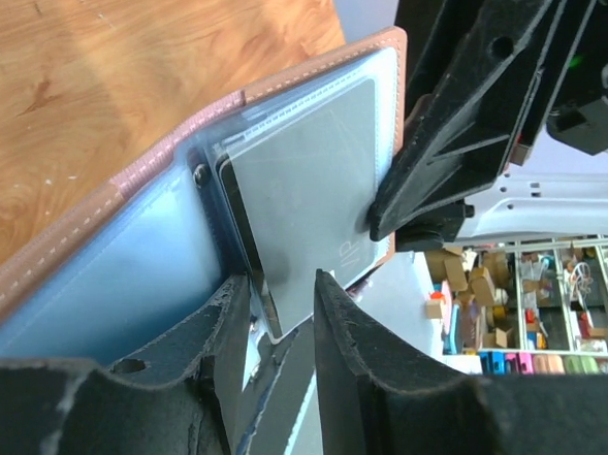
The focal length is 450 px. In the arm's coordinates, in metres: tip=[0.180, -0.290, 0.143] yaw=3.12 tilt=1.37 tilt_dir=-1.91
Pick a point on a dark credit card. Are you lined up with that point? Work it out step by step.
Dark credit card: at (305, 201)
Spot straight below the gripper: (47, 303)
Gap right in the picture ≈ -0.013 m, after correcting for the viewing angle (in raw pixels, the point is right of the landing spot)
Gap up in the picture ≈ 0.020 m
Picture right, in the arm's axes = (cos(yaw), sin(yaw)) = (cos(3.12), sin(3.12)) = (-1.000, 0.022)
Picture up, in the arm's axes = (-sin(yaw), cos(yaw)) = (-0.022, -1.000)
Move = gap right × picture right + gap up × picture up = -0.013 × (-1.000, 0.022) + 0.020 × (-0.022, -1.000) = (0.013, -0.020) m
Goal = tip + move = (0.180, -0.290) + (0.013, -0.020) = (0.193, -0.310) m
Distance to move = √(0.013² + (-0.020)²) = 0.024 m
Lined up (within 0.02 m)? 0.024 ≥ 0.02, so no
